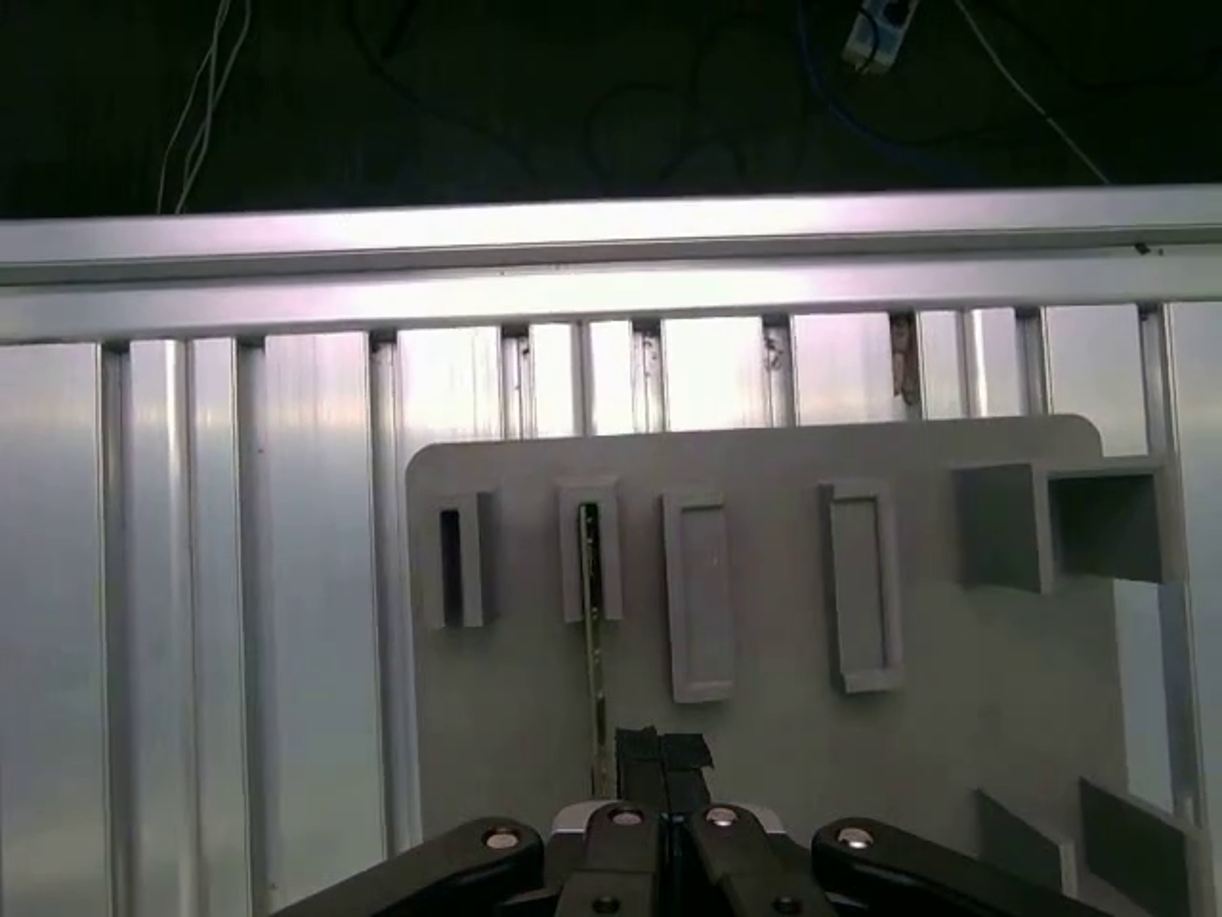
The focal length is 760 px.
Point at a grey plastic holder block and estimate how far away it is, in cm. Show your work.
Pixel: (694, 514)
Endpoints: (694, 492), (706, 702)
Size in pixels = √((706 - 694)² + (702 - 492)²) = 210 px
Physical size ≈ 5.7 cm
Depth = focal length × physical size / size in pixels = 760 × 5.7 / 210 = 20.6 cm
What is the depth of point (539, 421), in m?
0.23
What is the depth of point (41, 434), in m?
0.22
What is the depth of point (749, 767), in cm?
21.8
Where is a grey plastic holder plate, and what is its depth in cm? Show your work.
Pixel: (1003, 705)
Endpoints: (416, 662), (1114, 628)
Size in pixels = √((1114 - 416)² + (662 - 628)²) = 699 px
Physical size ≈ 20.7 cm
Depth = focal length × physical size / size in pixels = 760 × 20.7 / 699 = 22.5 cm
